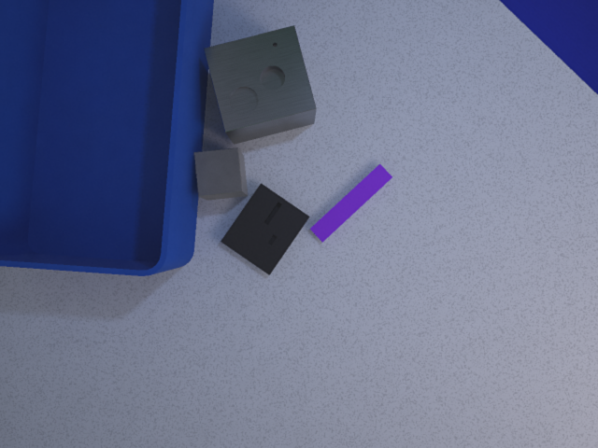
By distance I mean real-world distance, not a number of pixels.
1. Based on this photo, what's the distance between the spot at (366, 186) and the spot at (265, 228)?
4.9 inches
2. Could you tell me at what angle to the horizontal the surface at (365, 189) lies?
0 deg
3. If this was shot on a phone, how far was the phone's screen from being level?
2 deg
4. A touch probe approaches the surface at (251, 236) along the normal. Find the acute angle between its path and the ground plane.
90 deg
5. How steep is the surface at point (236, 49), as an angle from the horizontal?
0 deg
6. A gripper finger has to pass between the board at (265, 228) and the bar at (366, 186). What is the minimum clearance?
0.3 inches
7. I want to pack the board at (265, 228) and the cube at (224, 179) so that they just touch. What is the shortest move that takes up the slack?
0.2 inches
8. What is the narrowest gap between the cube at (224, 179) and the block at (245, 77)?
0.6 inches
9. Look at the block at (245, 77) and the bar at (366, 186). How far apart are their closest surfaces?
3.4 inches
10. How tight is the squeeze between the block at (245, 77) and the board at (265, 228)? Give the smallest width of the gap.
2.1 inches
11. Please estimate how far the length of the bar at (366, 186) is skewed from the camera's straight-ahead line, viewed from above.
44 deg
